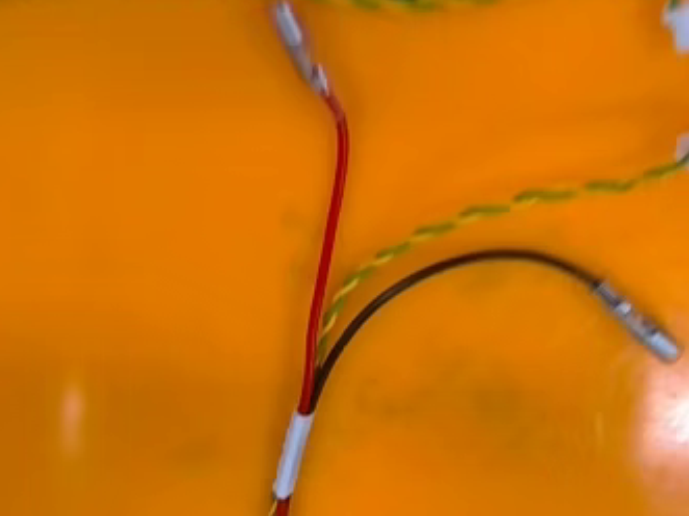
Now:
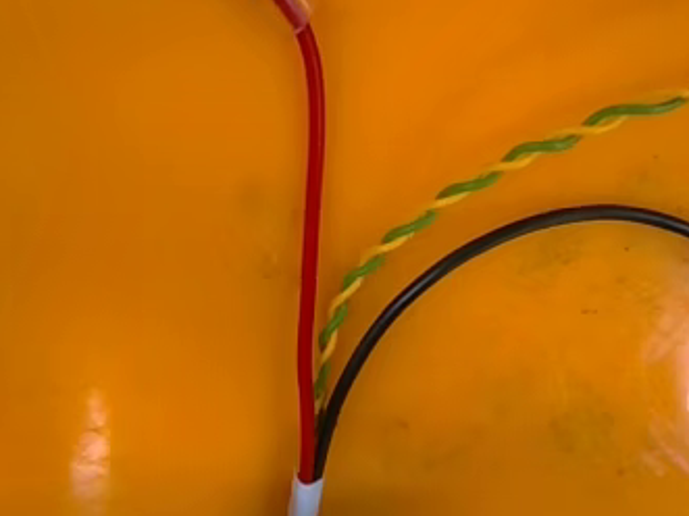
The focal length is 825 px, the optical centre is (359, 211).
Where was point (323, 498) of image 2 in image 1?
[312, 427]
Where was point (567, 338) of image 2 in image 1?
[491, 336]
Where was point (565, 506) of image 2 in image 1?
[479, 454]
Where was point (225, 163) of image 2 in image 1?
[277, 196]
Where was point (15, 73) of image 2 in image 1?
[149, 124]
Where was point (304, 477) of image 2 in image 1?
[301, 411]
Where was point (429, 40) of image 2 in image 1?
[419, 134]
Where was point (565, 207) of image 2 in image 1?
[497, 249]
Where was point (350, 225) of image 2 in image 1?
[354, 245]
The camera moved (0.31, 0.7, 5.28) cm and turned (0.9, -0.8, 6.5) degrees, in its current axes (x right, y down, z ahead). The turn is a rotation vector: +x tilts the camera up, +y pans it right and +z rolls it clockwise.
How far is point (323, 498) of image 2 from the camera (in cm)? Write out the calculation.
In image 1: (312, 427)
Lens distortion: small
Without the rotation = (312, 427) rotated by (-0.9, 0.8, -6.5) degrees = (349, 444)
Shift in y = 444 - 498 = -54 px
Pixels from centre = 444 - 211 = 233 px
Depth = (focal length × move down - pixels from centre × move ahead) / shift = (825 × 0.7 - 233 × 5.28) / (-54) = (577.5 - 1230.24) / (-54) = -652.74 / (-54) = 12.1 cm
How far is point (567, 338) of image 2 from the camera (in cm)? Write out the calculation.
In image 1: (491, 336)
Lens distortion: small
Without the rotation = (491, 336) rotated by (-0.9, 0.8, -6.5) degrees = (517, 333)
Shift in x = 517 - 567 = -50 px
Pixels from centre = 517 - 359 = 158 px
Depth = (focal length × move right - pixels from centre × move ahead) / shift = (825 × 0.31 - 158 × 5.28) / (-50) = (255.75 - 834.24) / (-50) = -578.49 / (-50) = 11.6 cm
